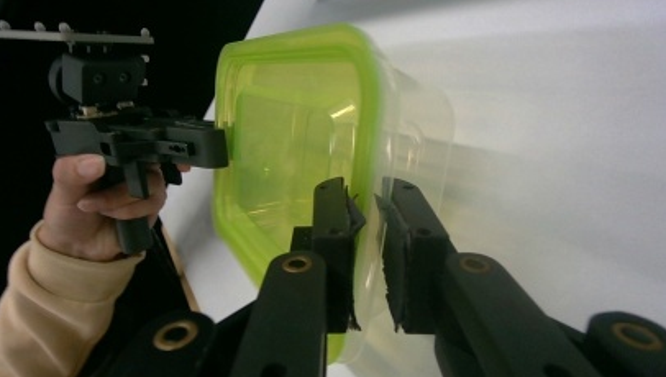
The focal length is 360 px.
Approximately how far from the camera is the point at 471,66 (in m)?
0.174

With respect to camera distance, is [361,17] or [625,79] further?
[361,17]

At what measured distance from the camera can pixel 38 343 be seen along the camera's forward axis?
0.302 m

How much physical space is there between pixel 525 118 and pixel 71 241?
0.329 m

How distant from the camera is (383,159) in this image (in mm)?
95

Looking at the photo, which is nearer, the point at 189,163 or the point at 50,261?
the point at 189,163

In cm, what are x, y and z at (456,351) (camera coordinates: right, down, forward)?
(2.3, 3.0, 6.5)

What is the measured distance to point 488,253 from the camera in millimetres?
136

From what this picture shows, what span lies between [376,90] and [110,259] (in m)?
0.308

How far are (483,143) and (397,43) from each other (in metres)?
0.103

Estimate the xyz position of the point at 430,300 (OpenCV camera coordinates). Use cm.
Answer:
(2.0, 2.3, 7.4)

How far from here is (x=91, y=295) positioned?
307mm

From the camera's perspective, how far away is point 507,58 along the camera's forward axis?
0.523 feet

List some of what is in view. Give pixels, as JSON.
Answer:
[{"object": "container", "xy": [289, 130]}]

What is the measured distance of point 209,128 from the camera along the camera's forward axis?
0.215 meters

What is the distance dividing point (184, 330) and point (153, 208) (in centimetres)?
25.8

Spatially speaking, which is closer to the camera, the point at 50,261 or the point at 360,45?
the point at 360,45

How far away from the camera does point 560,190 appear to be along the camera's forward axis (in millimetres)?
124
